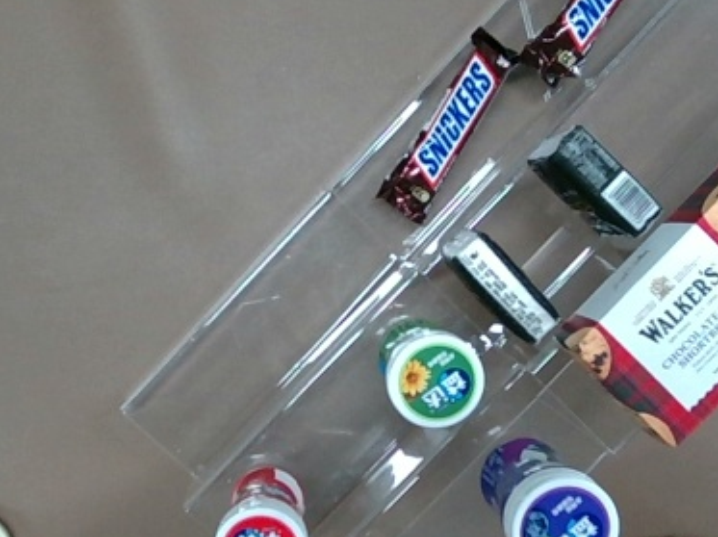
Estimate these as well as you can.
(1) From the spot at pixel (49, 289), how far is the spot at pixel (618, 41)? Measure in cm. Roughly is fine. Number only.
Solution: 46
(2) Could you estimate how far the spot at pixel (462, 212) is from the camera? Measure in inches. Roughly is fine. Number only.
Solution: 22
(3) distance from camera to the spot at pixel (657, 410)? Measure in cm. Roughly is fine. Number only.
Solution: 41
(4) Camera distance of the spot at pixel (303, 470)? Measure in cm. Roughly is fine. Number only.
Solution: 58
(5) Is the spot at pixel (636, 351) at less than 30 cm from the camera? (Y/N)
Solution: N
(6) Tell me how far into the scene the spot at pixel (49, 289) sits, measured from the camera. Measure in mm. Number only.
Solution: 563
